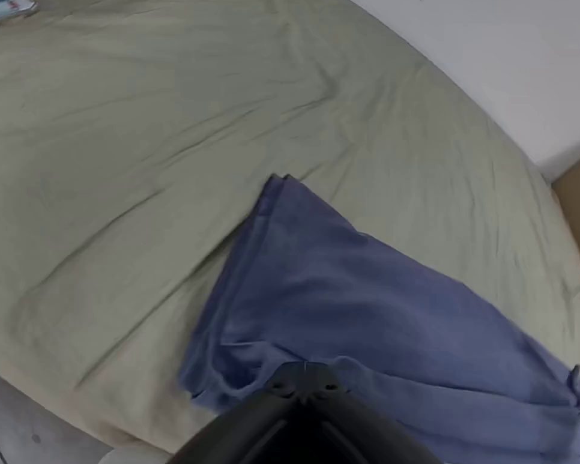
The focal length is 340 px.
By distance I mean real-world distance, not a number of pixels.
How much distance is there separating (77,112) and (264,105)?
0.589ft

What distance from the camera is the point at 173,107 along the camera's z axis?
0.257 m

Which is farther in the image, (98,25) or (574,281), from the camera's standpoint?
(574,281)

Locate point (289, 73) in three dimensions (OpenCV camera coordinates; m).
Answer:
(-0.002, -0.194, 0.390)

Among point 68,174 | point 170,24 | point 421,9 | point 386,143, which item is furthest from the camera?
point 421,9

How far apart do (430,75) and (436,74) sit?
4.43 inches

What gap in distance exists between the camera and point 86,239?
0.548 ft

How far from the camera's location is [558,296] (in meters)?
0.497

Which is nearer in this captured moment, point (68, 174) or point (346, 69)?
point (68, 174)

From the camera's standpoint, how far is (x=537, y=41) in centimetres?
82.7

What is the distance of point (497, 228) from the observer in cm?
47.4

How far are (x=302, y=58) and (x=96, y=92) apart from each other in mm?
304

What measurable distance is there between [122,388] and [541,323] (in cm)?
52.6

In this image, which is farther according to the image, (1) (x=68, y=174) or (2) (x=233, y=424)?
(1) (x=68, y=174)

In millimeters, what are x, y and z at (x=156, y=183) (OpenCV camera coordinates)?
(-87, -31, 210)

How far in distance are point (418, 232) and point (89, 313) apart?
0.306 metres

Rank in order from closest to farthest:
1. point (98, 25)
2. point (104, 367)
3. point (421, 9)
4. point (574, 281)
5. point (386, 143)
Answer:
point (104, 367)
point (98, 25)
point (386, 143)
point (574, 281)
point (421, 9)

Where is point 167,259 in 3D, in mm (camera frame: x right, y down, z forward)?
(-70, 16, 187)

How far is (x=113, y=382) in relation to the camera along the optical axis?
0.139 metres

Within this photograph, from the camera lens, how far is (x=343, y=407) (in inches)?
2.98

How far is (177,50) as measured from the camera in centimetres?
30.3

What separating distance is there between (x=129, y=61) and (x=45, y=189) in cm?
15.8

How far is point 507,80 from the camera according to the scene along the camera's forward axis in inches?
37.88
